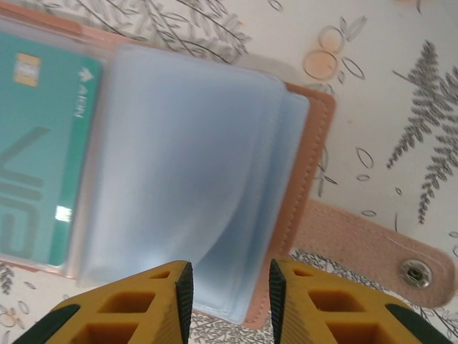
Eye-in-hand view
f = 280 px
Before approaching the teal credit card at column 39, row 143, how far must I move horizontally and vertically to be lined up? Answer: The offset is 7.5 cm left and 3.3 cm up.
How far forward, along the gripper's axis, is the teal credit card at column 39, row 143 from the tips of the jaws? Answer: Approx. 3.5 cm.
